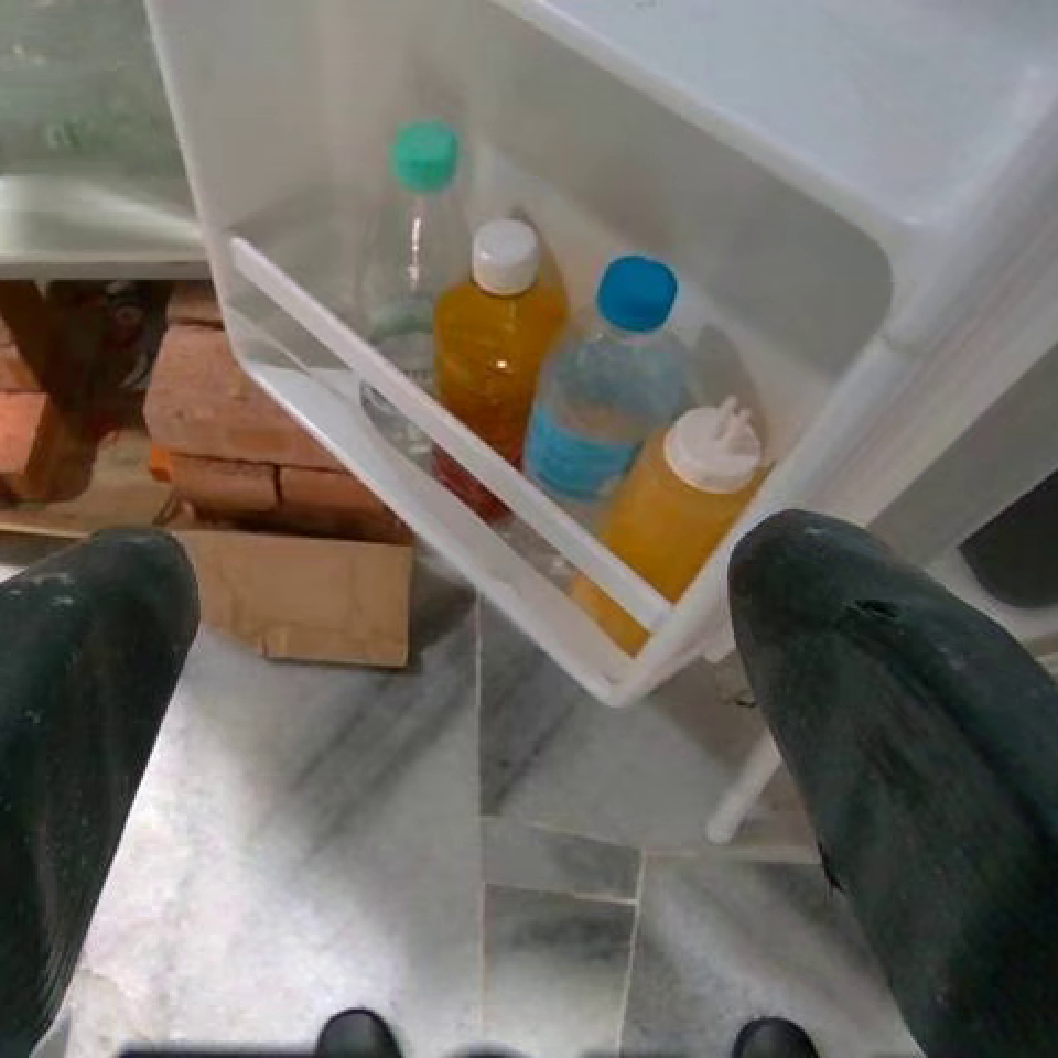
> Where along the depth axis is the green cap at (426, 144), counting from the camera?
394mm
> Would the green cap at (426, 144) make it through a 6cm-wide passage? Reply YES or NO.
YES
